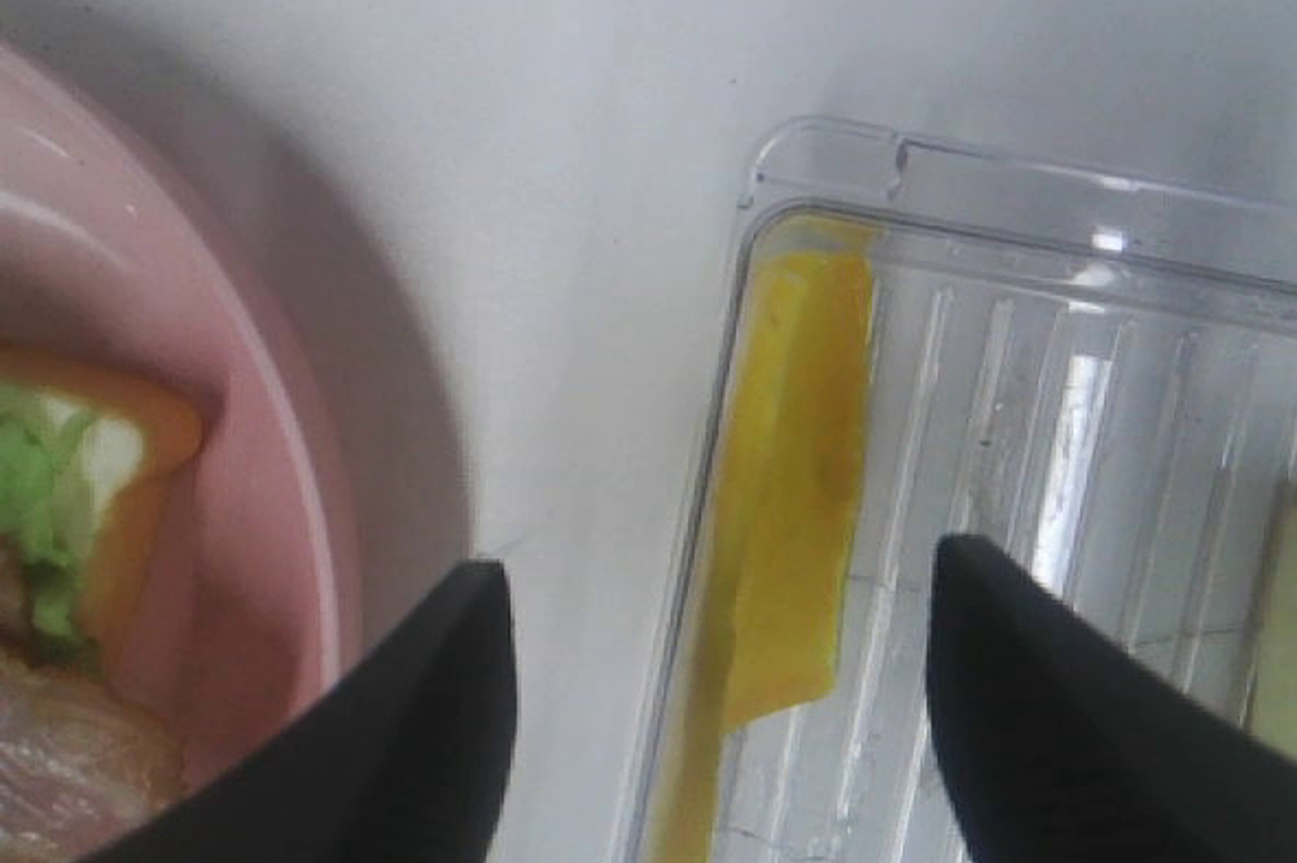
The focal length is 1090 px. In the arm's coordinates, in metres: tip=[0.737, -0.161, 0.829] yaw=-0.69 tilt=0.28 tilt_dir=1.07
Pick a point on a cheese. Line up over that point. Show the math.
Cheese: pixel (787, 493)
Going straight down, the gripper lands at: (707, 574)
Offset right in the image ≈ 0.012 m
Offset up in the image ≈ 0.002 m
Image right, in the arm's axes = (cos(yaw), sin(yaw)) = (cos(-0.69), sin(-0.69)) = (0.771, -0.637)
Image up, in the arm's axes = (-sin(yaw), cos(yaw)) = (0.637, 0.771)
Move = offset right * image right + offset up * image up = 0.012 * (0.771, -0.637) + 0.002 * (0.637, 0.771) = (0.011, -0.006) m
Goal = tip + move = (0.737, -0.161) + (0.011, -0.006) = (0.748, -0.167) m
Distance to move = sqrt(0.011^2 + (-0.006)^2) = 0.013 m
Lined up before the move (within 0.02 m)? 0.013 < 0.02, so yes
